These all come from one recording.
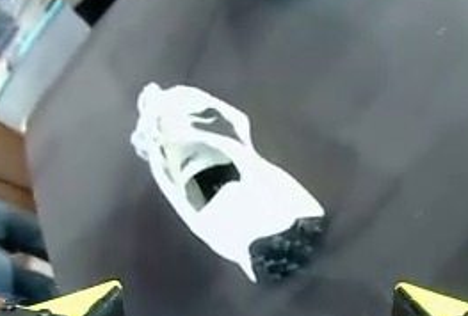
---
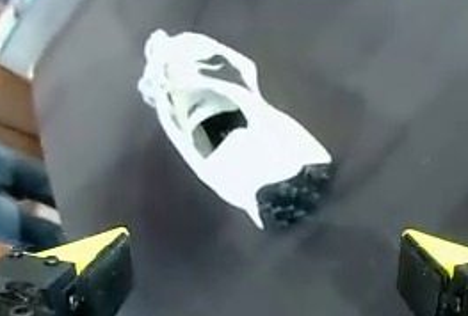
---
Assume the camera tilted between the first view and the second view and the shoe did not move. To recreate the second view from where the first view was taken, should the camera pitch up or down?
down
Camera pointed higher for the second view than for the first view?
no
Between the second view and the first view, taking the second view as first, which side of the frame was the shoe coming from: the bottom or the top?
the top
